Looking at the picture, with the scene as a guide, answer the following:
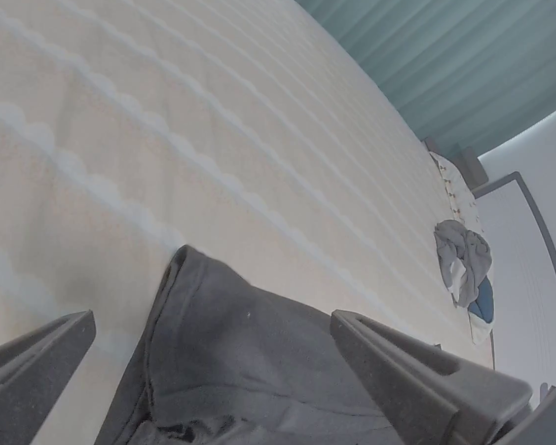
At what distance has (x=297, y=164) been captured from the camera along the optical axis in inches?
12.44

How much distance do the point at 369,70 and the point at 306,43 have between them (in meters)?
0.969

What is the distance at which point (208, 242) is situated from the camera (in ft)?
0.617

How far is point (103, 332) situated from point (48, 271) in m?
0.046

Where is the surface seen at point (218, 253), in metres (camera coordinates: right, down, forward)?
(-0.044, 0.024, 0.191)

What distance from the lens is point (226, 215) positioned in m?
0.209

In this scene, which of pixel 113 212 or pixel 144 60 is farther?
pixel 144 60

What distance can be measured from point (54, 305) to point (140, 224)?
0.244ft

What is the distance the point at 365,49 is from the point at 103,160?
5.230ft

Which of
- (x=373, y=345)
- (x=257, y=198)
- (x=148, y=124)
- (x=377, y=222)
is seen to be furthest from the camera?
(x=377, y=222)

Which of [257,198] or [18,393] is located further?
[257,198]

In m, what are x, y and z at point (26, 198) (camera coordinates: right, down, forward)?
(-0.141, -0.010, 0.100)

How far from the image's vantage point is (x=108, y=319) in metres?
0.120

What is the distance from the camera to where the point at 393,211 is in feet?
1.675

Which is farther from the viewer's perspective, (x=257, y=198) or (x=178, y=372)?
(x=257, y=198)

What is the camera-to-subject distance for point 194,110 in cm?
22.4

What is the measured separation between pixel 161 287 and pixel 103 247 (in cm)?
4.5

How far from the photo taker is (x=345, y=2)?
1.087 meters

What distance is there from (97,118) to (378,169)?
530 mm

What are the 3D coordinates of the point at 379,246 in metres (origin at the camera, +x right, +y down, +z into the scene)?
(0.159, 0.039, 0.404)

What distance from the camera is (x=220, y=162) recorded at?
0.225 m

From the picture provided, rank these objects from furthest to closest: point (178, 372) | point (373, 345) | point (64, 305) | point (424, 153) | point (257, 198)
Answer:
point (424, 153) → point (257, 198) → point (178, 372) → point (64, 305) → point (373, 345)

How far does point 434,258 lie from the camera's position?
64.3 centimetres
